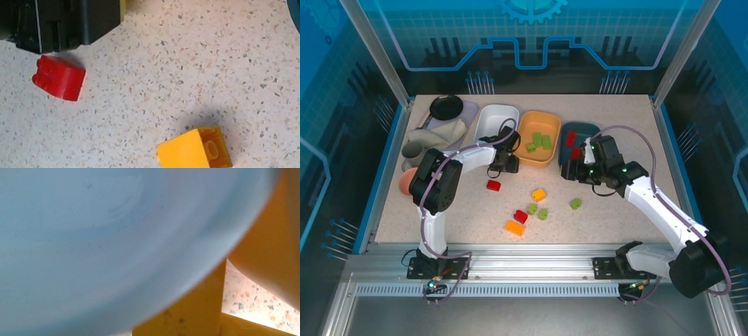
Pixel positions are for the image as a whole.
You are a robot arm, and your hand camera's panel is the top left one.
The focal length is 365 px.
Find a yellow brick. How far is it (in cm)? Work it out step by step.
Location: (193, 156)
Opposite edges: (161, 165), (225, 144)
Size in pixels = √((225 − 161)² + (165 − 144)²) = 67 px
Physical size ≈ 4.9 cm
Depth = focal length × physical size ÷ size in pixels = 365 × 4.9 ÷ 67 = 26.7 cm
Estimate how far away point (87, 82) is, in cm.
34.9
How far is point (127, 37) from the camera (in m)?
0.33
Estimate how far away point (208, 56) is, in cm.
28.2
